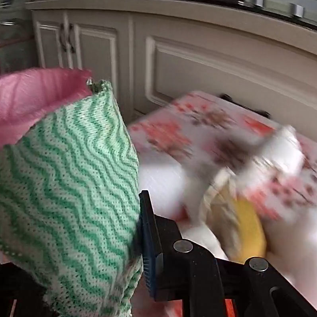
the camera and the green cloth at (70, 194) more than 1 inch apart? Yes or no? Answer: yes
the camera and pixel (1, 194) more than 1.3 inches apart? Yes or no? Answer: yes
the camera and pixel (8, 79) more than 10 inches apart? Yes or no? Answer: yes
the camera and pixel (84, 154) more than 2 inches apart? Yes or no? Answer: yes
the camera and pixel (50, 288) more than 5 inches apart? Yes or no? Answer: no
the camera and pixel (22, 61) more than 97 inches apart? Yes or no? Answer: no
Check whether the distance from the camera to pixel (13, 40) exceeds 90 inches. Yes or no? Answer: no
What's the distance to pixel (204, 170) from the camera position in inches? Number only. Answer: 10.7
